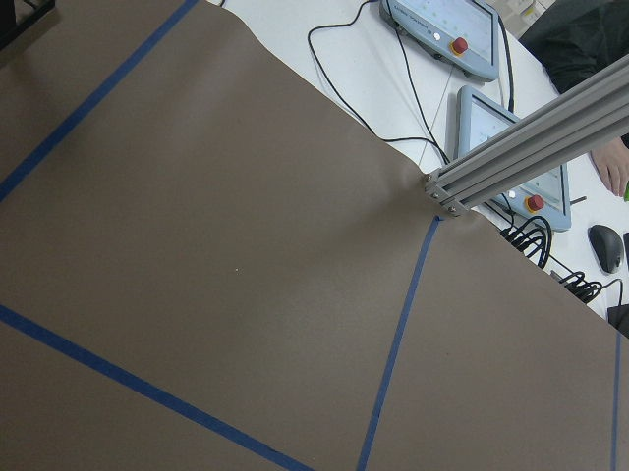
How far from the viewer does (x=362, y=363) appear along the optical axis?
18.99 inches

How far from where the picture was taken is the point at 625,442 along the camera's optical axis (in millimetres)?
656

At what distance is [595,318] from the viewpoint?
0.715 meters

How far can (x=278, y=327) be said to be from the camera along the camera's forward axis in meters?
0.450

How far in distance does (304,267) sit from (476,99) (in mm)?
599

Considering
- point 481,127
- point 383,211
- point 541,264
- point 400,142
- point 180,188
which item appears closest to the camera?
point 180,188

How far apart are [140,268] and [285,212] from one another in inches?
6.43

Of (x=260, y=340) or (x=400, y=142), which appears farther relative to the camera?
(x=400, y=142)

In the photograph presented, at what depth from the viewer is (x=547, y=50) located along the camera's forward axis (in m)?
1.172

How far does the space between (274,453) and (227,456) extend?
0.044 m

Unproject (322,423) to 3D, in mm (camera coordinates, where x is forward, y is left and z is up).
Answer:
(440, -8, -180)

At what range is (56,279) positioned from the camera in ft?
1.206

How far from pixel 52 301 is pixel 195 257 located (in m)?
0.122

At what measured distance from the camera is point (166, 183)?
439 millimetres

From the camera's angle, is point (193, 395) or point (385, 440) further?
point (385, 440)

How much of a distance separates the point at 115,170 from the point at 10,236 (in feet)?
0.338

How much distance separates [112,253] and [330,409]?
0.826 ft

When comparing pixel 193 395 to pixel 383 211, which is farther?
pixel 383 211

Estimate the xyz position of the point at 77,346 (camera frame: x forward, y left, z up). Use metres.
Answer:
(0.359, 0.187, -0.087)

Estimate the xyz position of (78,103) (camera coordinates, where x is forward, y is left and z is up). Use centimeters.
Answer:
(42.2, 21.9, 12.4)

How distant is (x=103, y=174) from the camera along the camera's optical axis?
1.355ft

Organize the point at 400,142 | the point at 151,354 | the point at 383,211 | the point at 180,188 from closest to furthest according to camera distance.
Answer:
the point at 151,354 < the point at 180,188 < the point at 383,211 < the point at 400,142

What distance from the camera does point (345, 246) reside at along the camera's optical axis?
0.520 meters
